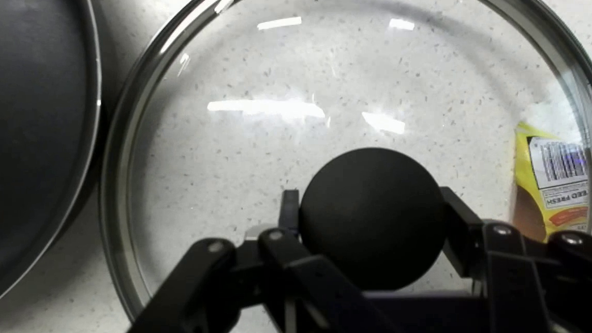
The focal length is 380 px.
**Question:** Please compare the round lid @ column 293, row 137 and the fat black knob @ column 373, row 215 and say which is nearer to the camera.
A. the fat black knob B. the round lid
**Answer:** A.

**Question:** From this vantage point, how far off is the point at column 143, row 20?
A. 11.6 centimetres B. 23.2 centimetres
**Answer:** B.

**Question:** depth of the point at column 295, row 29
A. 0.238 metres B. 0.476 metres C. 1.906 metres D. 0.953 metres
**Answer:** A.

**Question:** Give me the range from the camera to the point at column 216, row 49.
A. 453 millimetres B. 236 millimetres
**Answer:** B.

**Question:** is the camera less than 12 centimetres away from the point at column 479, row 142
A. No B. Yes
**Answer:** A.

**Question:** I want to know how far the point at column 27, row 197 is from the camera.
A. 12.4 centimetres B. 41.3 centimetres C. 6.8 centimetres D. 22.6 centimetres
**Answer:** D.

